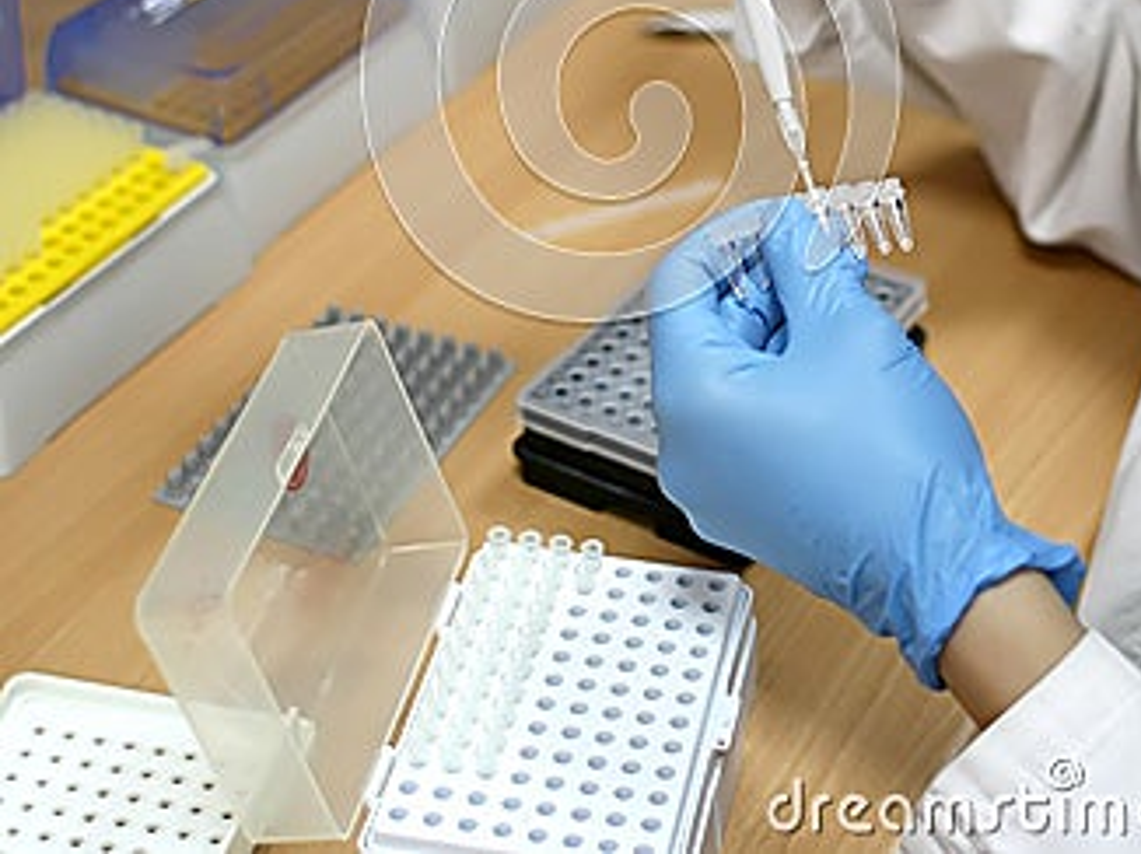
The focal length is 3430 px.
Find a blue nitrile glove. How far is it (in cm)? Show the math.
Position in the image: (827, 439)
Endpoints: (673, 253), (967, 607)
Size in pixels = √((967 − 673)² + (607 − 253)²) = 460 px
True size ≈ 13.6 cm
Distance = focal length × true size / size in pixels = 3430 × 13.6 / 460 = 101.4 cm
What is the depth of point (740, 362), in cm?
101.9
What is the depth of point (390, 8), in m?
1.23
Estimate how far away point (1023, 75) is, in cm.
125.5
